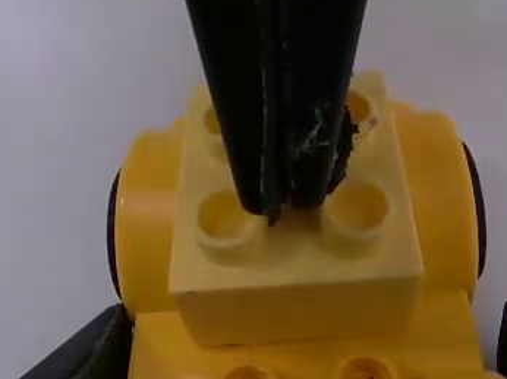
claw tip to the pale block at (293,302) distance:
0.9 in
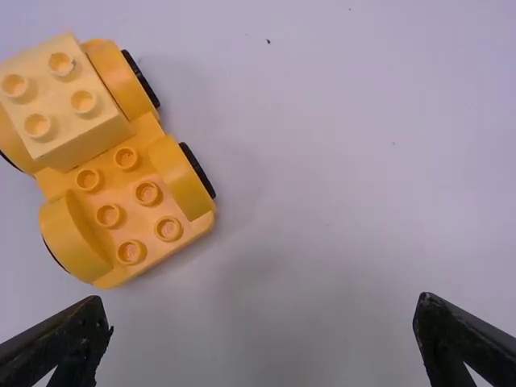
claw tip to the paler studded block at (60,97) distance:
3.8 in
